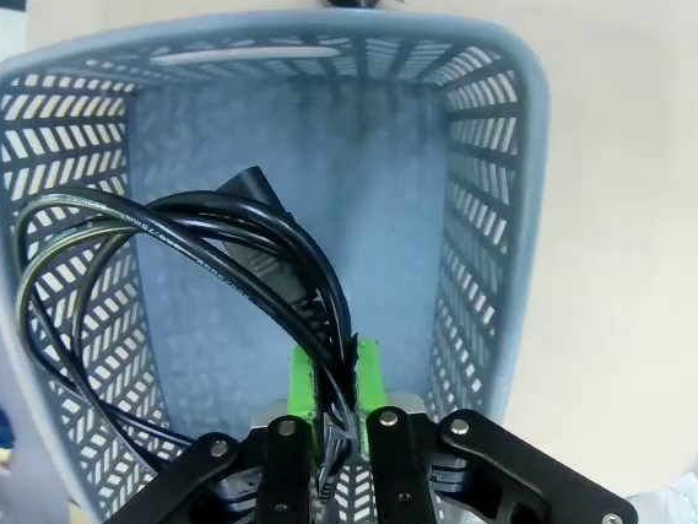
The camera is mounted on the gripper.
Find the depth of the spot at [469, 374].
Approximately 199 mm
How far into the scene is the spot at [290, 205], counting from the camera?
Approximately 270 mm
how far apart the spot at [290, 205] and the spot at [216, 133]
Approximately 64 mm
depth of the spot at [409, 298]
Approximately 286 mm
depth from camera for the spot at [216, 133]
Approximately 256 mm
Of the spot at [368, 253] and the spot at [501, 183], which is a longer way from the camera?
The spot at [368, 253]
